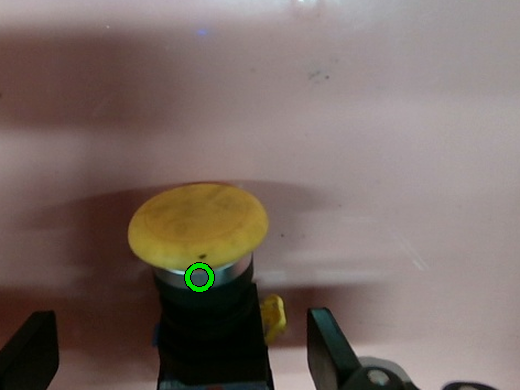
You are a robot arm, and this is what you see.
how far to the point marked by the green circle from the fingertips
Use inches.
~2.1 in
